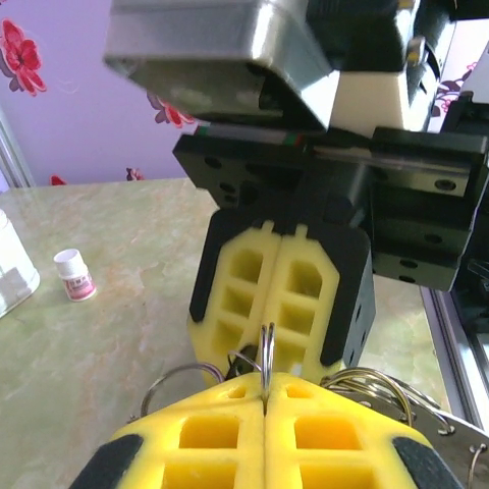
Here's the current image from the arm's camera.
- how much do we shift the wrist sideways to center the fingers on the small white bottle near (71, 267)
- left: 198 millimetres
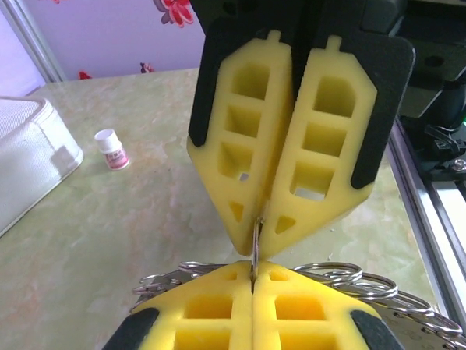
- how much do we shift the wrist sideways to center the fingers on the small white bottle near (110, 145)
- left: 185 millimetres
